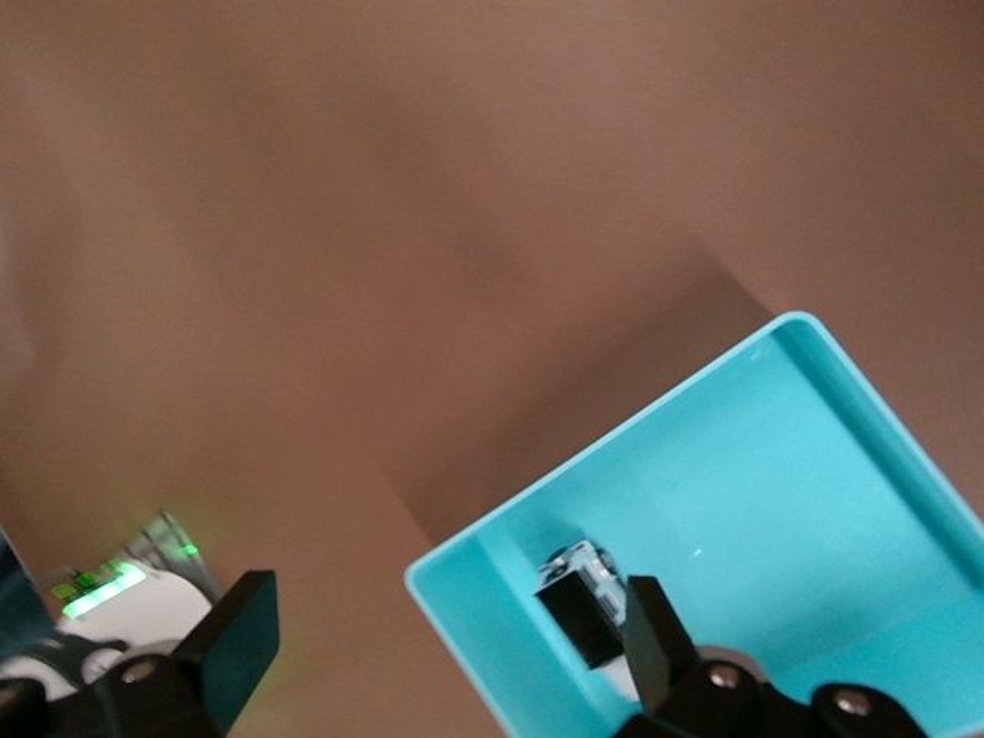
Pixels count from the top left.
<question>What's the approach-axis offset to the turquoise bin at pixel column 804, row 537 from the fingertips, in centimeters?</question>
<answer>About 25.2 cm along the axis.</answer>
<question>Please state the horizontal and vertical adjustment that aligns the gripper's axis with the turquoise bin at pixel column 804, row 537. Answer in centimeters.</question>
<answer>Go 23.6 cm right and 9.0 cm down.</answer>
